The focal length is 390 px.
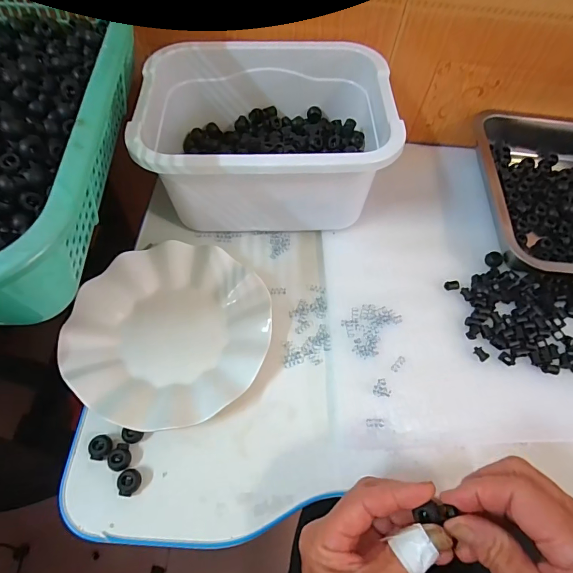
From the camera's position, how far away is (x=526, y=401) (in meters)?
0.36

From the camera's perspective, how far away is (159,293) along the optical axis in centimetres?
39.9

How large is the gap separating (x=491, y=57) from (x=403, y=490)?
0.47 metres

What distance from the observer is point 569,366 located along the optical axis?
37.3 cm

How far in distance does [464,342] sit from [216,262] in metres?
0.26

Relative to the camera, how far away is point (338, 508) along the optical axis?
0.851 ft

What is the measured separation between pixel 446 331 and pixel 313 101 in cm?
31.0

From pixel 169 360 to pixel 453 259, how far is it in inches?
12.79

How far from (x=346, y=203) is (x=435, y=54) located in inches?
8.45

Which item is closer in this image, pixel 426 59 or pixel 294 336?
pixel 294 336

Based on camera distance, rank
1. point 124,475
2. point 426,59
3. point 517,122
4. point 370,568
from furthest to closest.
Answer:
1. point 517,122
2. point 426,59
3. point 124,475
4. point 370,568

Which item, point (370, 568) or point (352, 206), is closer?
point (370, 568)

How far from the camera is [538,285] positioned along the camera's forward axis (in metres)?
0.42

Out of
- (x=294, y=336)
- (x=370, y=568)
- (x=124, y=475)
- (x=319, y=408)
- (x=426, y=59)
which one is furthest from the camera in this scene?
(x=426, y=59)

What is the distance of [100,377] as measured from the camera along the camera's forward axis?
34.0cm

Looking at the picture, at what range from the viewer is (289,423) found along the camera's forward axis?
1.134ft

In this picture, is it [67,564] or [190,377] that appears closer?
[190,377]

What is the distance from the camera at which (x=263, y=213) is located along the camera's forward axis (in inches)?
16.00

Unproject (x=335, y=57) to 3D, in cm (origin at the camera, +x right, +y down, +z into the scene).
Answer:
(5.3, -25.1, 42.3)

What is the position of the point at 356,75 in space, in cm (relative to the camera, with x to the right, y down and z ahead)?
(7.7, -23.2, 42.4)

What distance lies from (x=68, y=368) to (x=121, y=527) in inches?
5.34

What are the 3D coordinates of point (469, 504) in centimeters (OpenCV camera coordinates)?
(11.2, 13.3, 23.6)

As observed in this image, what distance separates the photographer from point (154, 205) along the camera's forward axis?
46.1 centimetres
